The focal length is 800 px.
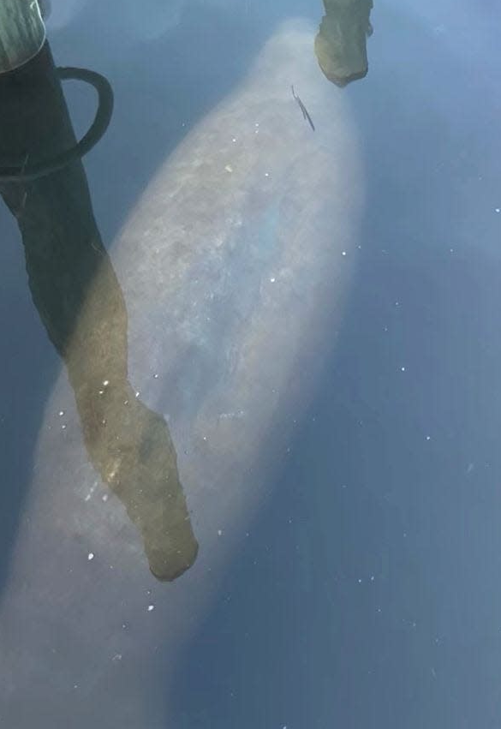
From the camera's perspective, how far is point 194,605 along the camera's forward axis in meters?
3.17

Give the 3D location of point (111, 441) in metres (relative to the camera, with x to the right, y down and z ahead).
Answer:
(-0.57, 0.32, 3.31)

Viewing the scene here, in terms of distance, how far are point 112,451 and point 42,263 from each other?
51.1 inches

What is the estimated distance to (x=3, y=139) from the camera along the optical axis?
4.66 m

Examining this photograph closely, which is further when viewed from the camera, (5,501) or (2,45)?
(2,45)

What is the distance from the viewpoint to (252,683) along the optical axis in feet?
10.1

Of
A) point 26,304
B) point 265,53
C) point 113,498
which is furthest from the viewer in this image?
point 265,53

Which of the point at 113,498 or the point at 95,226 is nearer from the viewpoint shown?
the point at 113,498

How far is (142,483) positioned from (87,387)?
0.52 m

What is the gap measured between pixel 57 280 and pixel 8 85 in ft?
5.01

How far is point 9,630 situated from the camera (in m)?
3.04

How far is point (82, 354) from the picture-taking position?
11.9 feet

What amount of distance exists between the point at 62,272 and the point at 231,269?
0.93 metres

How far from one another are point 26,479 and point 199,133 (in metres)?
2.11

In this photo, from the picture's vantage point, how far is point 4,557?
3.22 metres

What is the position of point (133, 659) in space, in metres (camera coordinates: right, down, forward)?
(-0.44, 1.09, 3.05)

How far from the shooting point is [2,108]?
15.5 feet

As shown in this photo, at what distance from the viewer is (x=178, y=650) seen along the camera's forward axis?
310 cm

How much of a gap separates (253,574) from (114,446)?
0.76 meters

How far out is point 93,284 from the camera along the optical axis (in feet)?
12.6

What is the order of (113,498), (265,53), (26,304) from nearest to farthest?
(113,498)
(26,304)
(265,53)

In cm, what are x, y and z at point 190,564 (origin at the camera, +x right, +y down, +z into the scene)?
(-24, 79, 321)
